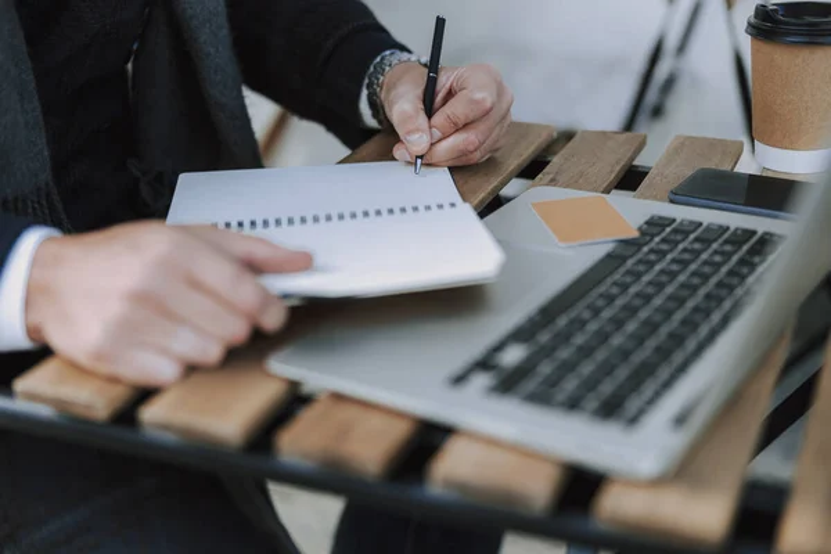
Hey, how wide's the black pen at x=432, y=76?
0.9 centimetres
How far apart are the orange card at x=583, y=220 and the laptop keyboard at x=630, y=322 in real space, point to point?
16.1 centimetres
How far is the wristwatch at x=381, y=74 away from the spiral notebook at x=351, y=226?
32.4 centimetres
